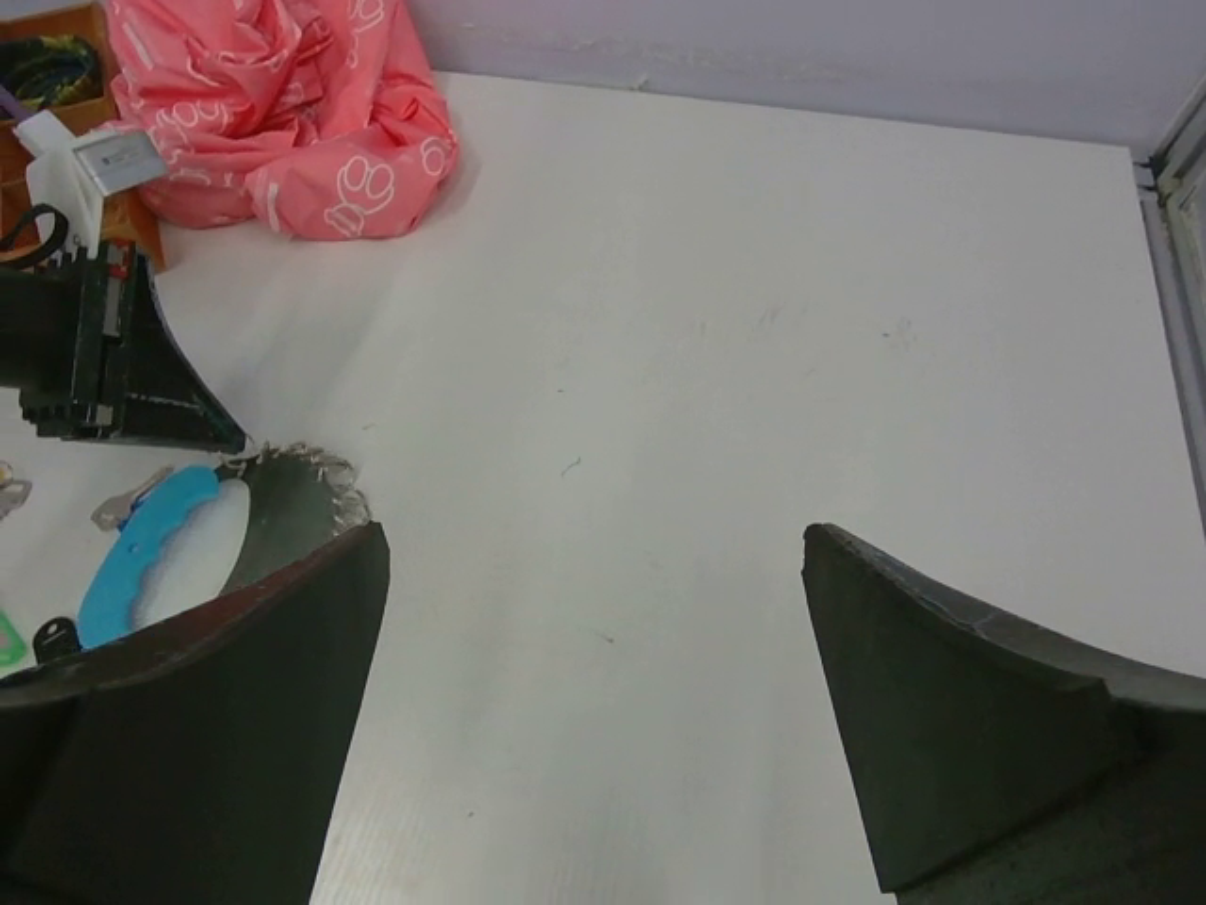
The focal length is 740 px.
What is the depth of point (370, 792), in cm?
36.0
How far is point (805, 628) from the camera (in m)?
0.394
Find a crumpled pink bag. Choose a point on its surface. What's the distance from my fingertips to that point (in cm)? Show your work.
Where the fingertips would meet: pixel (593, 538), depth ≈ 14.9 cm
Crumpled pink bag: pixel (281, 104), depth ≈ 58.6 cm
Ahead = object depth − fingertip depth = 58.6 − 14.9 = 43.7 cm
Right of the fingertips ≈ -25.6 cm
Down from the fingertips ≈ -29.8 cm
Total distance = √(ahead² + right² + down²) = √(43.7² + (-25.6)² + (-29.8)²) = 58.8 cm
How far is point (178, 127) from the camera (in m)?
0.544
